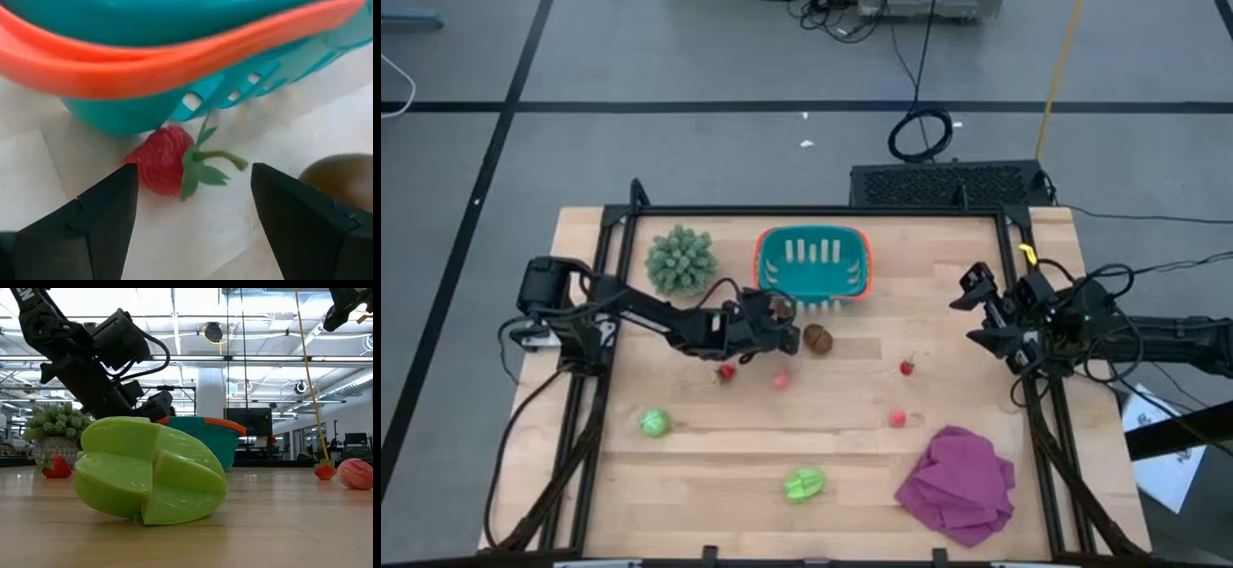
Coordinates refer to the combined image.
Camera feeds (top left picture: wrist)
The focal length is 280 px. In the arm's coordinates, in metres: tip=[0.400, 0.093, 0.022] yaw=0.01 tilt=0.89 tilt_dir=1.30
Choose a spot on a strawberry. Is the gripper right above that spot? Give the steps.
Strawberry: pixel (160, 158)
Where the gripper would land: (182, 189)
Offset right in the picture ≈ -0.013 m
Offset up in the picture ≈ 0.010 m
Picture right, in the arm's axes = (cos(yaw), sin(yaw)) = (cos(0.01), sin(0.01)) = (1.000, 0.010)
Picture up, in the arm's axes = (-sin(yaw), cos(yaw)) = (-0.010, 1.000)
Move = offset right × picture right + offset up × picture up = -0.013 × (1.000, 0.010) + 0.010 × (-0.010, 1.000) = (-0.013, 0.010) m
Goal = tip + move = (0.400, 0.093) + (-0.013, 0.010) = (0.387, 0.103) m
Distance to move = √((-0.013)² + 0.010²) = 0.016 m
Lined up (within 0.02 m)? 0.016 < 0.02, so yes
